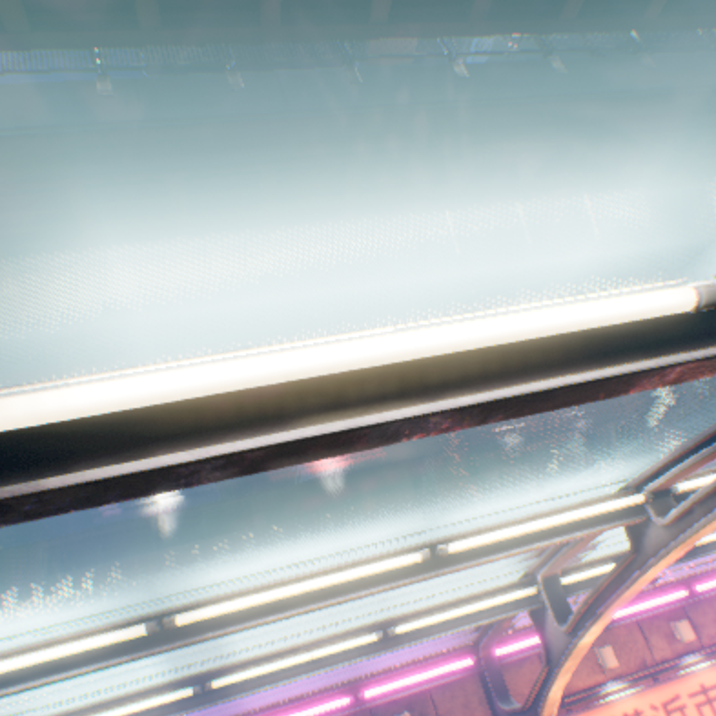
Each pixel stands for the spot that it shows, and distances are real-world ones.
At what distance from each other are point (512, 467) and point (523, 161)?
2598 cm

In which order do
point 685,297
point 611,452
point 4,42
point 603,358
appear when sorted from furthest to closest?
point 611,452
point 4,42
point 603,358
point 685,297

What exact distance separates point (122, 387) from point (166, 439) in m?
0.27

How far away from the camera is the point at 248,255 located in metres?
13.9

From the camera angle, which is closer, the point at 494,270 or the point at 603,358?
the point at 603,358

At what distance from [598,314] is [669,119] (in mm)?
15086

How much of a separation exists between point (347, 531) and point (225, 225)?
23.9m

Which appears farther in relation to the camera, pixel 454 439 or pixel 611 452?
pixel 454 439

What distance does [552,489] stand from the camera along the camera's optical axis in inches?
1424

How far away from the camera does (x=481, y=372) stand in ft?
6.34

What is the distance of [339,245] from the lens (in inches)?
548

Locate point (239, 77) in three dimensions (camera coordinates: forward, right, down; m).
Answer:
(12.76, -2.42, -5.61)

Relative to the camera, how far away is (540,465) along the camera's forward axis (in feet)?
121

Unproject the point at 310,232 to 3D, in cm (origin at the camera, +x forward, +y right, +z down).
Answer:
(1389, -109, -278)

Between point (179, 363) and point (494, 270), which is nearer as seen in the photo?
point (179, 363)

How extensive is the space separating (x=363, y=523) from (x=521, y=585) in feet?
85.8

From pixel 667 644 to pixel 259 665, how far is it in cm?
935

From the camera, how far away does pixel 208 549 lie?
3118cm

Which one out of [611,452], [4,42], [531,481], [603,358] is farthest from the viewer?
[531,481]

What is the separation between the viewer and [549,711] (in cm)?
820

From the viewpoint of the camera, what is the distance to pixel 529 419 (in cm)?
3879

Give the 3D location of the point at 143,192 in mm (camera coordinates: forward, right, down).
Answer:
(11841, -4174, -3126)

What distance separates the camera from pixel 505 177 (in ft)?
45.4
